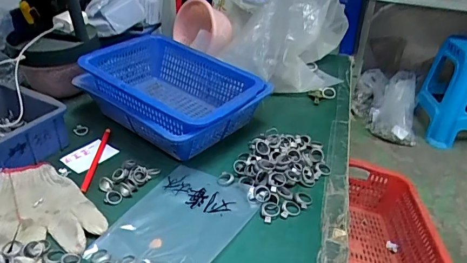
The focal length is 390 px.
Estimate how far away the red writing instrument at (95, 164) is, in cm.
60.9
